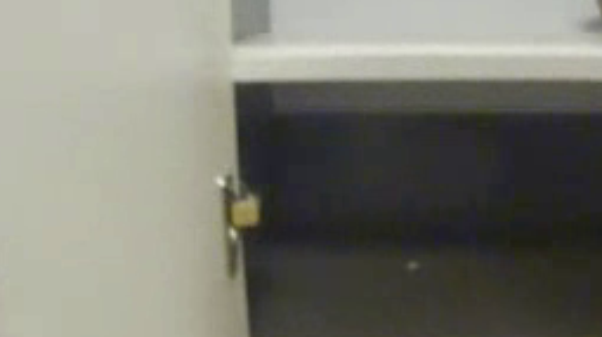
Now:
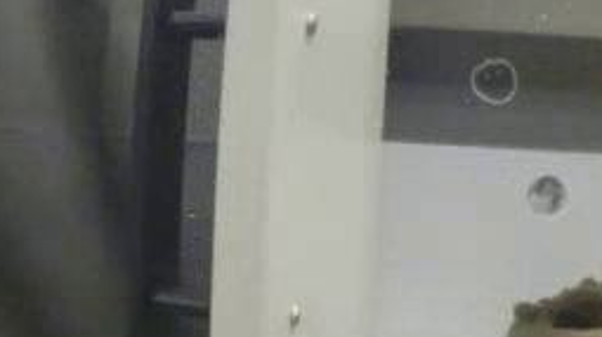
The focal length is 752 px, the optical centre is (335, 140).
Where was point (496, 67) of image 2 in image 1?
out of view
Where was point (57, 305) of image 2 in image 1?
out of view
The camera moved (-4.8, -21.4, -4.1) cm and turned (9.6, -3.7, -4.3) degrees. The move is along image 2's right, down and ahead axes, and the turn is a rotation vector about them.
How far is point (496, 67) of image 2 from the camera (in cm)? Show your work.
In image 1: out of view, so can't triangulate
Depth ≈ 73.1 cm
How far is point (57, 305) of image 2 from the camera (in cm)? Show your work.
In image 1: out of view, so can't triangulate
Depth ≈ 106.3 cm
